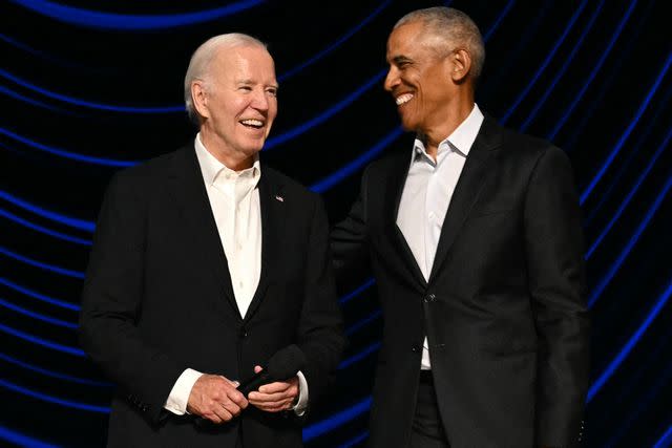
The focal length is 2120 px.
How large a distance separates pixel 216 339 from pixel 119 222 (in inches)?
13.6

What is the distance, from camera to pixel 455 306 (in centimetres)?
496

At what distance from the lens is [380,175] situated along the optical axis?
18.2 ft

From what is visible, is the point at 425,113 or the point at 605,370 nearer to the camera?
the point at 425,113

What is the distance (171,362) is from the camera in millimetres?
4648

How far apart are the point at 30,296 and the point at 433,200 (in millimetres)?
2444

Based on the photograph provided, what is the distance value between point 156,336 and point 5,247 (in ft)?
8.28

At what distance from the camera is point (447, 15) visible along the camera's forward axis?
5473mm

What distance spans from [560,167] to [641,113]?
196 centimetres

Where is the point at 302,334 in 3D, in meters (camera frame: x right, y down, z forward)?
(-0.08, 0.27, 5.12)

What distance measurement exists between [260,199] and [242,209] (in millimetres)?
82

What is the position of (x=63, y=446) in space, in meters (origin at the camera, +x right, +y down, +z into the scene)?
(-0.94, 0.77, 7.34)

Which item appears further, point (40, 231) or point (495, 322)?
point (40, 231)

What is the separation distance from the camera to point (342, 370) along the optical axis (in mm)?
7523

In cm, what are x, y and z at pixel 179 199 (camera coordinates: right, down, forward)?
(-37, -6, 493)

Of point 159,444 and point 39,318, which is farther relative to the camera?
point 39,318

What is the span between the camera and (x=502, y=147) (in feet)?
17.0

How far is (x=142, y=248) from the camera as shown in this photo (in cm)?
481

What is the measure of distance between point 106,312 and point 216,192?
49cm

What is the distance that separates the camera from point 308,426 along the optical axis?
753 centimetres

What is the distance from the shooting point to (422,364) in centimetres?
505
